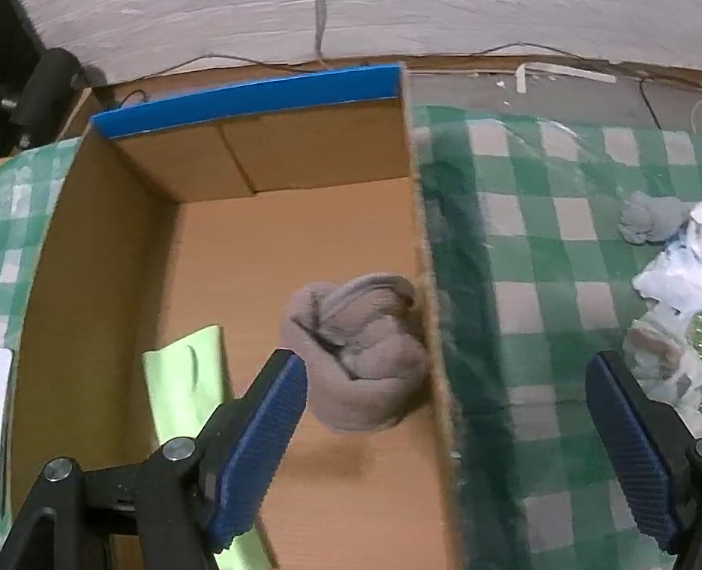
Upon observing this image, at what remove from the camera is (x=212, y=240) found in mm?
350

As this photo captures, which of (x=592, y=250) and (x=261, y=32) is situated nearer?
(x=592, y=250)

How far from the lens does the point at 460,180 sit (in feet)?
1.05

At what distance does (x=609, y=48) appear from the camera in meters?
0.75

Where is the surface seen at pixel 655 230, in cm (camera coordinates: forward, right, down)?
(27.6, 21.7, -3.6)

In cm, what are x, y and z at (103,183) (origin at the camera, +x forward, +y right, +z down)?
(29.5, -18.3, -6.6)

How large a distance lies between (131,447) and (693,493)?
32.8 centimetres

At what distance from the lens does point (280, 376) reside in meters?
0.10

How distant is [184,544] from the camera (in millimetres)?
61

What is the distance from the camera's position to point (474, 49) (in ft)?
2.71

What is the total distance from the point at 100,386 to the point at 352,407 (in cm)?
19.0

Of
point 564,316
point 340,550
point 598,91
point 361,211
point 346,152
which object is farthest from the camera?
point 598,91

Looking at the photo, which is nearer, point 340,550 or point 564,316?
point 340,550

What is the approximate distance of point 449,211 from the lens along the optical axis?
315 mm

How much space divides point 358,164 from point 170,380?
0.670 ft

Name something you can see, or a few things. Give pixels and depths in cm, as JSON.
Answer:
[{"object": "light green cloth", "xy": [188, 388], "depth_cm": 29.4}, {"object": "blue-rimmed cardboard box", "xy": [428, 298], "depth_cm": 18.3}, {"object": "rolled grey cloth", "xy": [364, 350], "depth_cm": 20.3}]

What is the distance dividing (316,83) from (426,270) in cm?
13.9

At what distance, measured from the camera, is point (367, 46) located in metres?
0.85
